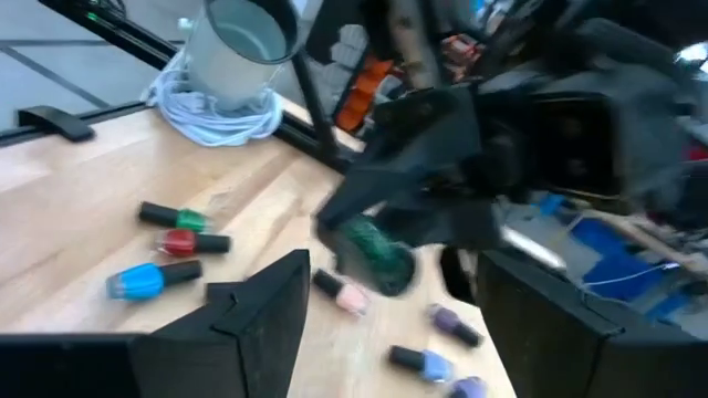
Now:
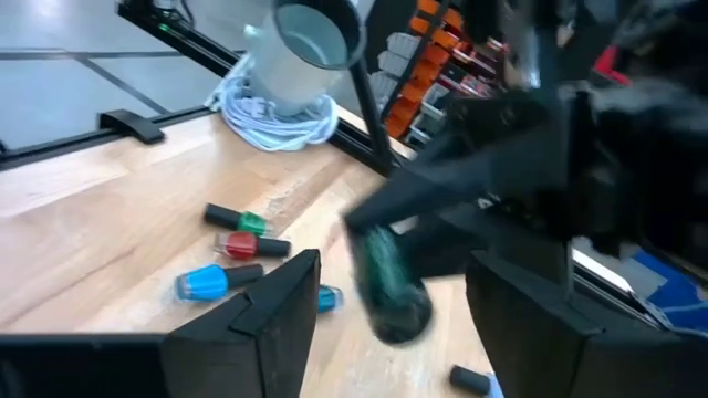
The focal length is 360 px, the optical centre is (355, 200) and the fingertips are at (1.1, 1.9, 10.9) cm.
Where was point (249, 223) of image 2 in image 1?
[188, 220]
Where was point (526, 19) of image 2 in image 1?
[420, 35]
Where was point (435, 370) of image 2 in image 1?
[375, 352]
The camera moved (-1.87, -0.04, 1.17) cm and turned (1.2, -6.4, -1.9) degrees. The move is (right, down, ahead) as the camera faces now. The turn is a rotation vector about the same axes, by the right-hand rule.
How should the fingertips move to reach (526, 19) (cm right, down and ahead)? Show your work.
Match in image 1: (420, 35)
Lens distortion: small
Corrected for the turn = (420, 35) rotated by (-1.2, 6.4, 1.9) degrees = (467, 43)
Shift in x = 467 - 526 = -59 px
Pixels from centre = 467 - 355 = 112 px
Depth = (focal length · move right - pixels from centre · move ahead) / shift = (360 · (-1.87) - 112 · 1.17) / (-59) = (-673.2 - 131.04) / (-59) = -804.24 / (-59) = 13.6 cm
Right of the camera ≈ 6.5 cm
Down from the camera ≈ -7.0 cm
From the fingertips = (right, down, depth) - fingertips = (6.5, -7.0, 13.6) - (1.1, 1.9, 10.9) = (5.4, -8.9, 2.7) cm
Between the fingers? no
